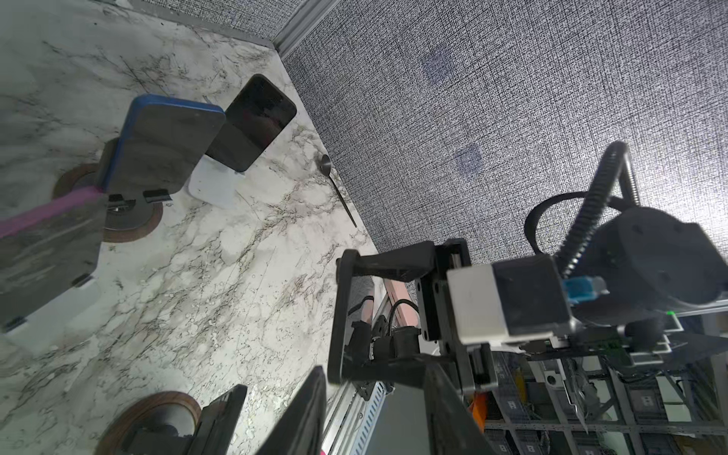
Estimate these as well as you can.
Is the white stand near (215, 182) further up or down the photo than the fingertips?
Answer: up
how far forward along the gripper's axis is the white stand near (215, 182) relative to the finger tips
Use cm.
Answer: 35.0
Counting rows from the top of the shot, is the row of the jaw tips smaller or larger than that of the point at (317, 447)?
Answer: smaller
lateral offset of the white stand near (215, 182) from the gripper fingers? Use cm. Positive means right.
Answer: -25.7
